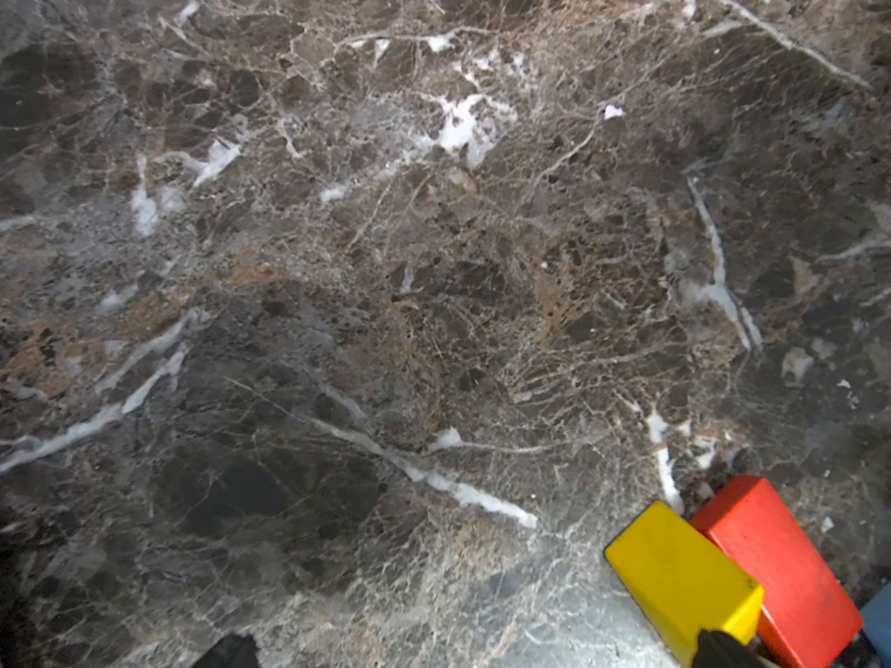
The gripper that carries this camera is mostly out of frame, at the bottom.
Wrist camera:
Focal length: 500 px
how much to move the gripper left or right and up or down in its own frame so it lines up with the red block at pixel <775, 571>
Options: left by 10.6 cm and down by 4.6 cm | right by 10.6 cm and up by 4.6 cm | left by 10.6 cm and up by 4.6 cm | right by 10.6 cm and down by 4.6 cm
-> right by 10.6 cm and down by 4.6 cm
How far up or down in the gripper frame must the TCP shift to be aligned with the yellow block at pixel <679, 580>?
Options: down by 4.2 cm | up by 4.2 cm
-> down by 4.2 cm
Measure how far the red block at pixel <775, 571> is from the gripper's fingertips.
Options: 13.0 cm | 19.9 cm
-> 13.0 cm
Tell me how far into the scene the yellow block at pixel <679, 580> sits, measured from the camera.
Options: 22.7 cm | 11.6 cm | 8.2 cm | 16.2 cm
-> 16.2 cm
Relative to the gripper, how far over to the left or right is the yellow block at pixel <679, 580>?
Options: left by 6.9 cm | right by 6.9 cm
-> right by 6.9 cm
